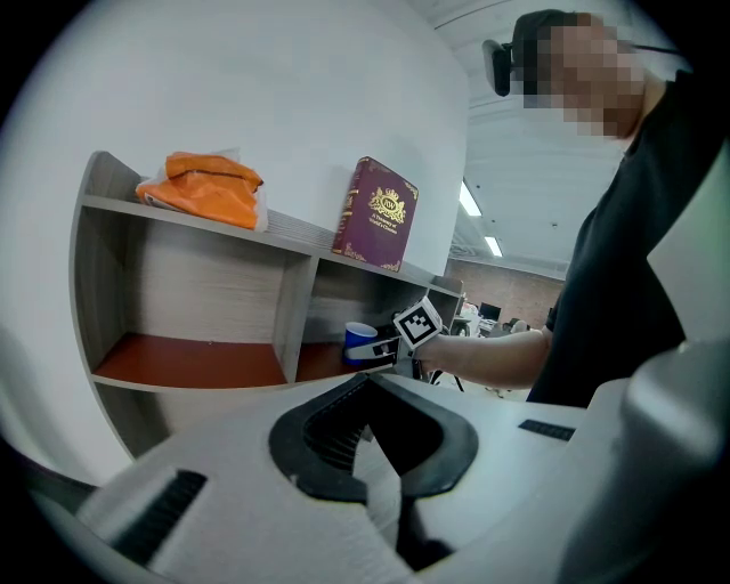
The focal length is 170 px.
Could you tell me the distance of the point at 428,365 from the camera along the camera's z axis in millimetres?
309

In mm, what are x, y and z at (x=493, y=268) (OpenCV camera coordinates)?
(3628, -602, 4217)

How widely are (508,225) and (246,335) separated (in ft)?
13.312

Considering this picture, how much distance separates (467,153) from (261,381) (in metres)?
2.567

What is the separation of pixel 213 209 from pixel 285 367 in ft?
0.829

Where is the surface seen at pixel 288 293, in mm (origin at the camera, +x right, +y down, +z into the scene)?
(-134, 7, 284)

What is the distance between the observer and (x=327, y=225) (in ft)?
1.176

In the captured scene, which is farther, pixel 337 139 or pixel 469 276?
pixel 469 276

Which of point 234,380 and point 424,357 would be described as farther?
point 424,357

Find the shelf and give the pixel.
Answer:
(188, 290)

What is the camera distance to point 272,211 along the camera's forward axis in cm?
27.7

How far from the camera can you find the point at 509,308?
12.627ft

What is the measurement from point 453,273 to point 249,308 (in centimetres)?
551.6

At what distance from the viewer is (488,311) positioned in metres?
3.849

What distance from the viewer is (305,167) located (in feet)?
0.975

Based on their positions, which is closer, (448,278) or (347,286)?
(347,286)

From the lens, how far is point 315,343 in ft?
1.330

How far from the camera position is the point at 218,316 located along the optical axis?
0.262 metres
